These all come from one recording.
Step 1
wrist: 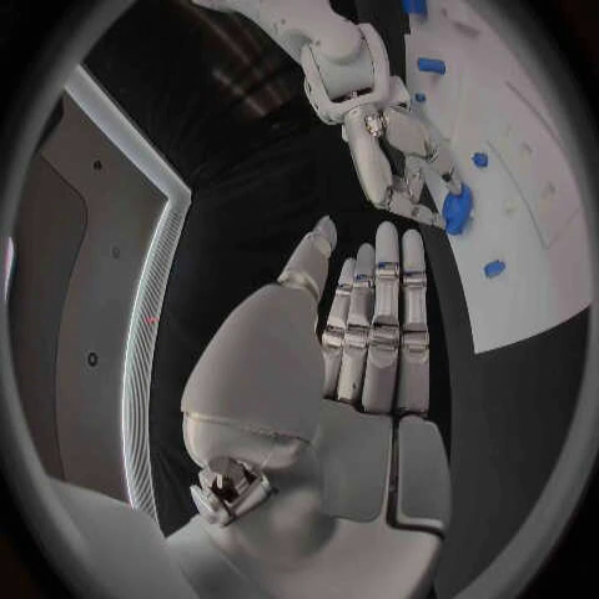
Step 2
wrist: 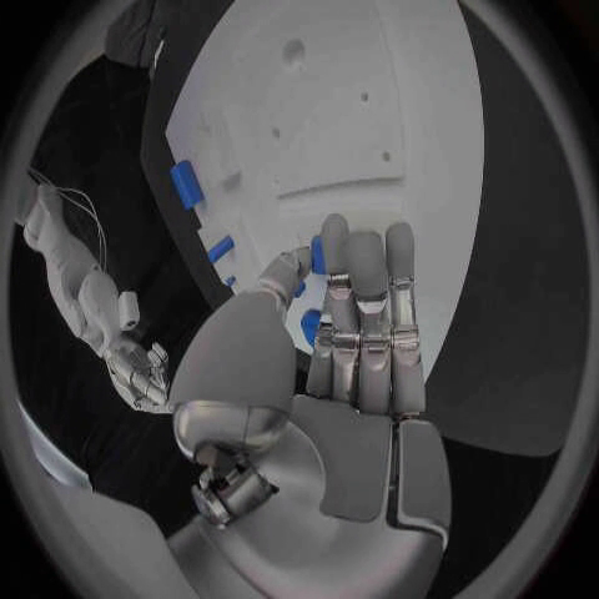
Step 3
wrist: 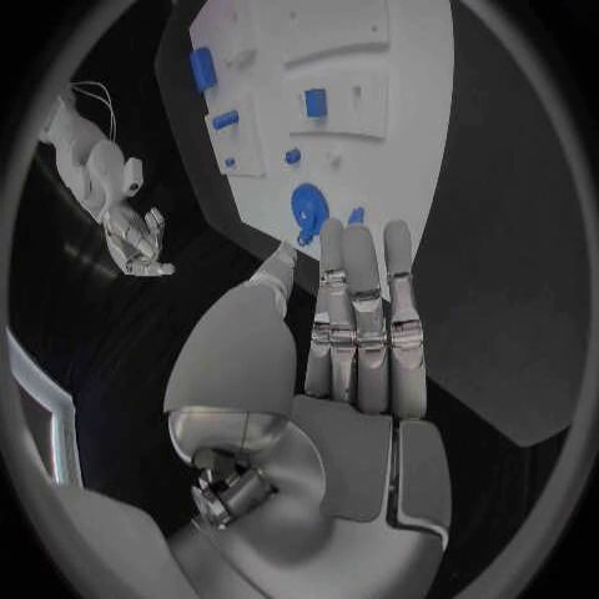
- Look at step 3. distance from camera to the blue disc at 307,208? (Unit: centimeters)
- It's 20.7 centimeters away.
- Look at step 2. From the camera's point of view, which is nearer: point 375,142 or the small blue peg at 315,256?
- It looks like point 375,142 is nearer.
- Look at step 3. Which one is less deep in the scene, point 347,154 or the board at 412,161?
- The closer one is the board at 412,161.
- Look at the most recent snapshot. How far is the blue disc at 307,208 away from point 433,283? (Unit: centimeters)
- Approximately 17.4 centimeters.
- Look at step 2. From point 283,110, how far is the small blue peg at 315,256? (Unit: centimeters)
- My estimate is 9.3 centimeters.
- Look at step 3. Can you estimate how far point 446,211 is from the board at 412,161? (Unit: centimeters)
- Around 5.0 centimeters, point to point.
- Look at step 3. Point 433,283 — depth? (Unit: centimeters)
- Its depth is about 16.9 centimeters.
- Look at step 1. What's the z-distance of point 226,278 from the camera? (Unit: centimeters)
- About 89.2 centimeters.
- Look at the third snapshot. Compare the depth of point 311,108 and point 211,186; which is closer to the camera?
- point 311,108
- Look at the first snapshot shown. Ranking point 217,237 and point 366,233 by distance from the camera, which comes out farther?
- Point 217,237 is deeper.
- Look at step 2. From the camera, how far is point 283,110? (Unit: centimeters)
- About 9.3 centimeters.
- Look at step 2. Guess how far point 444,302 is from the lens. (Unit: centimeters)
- Looks like 10.9 centimeters.
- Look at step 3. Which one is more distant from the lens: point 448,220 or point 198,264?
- Point 198,264 is the more distant one.
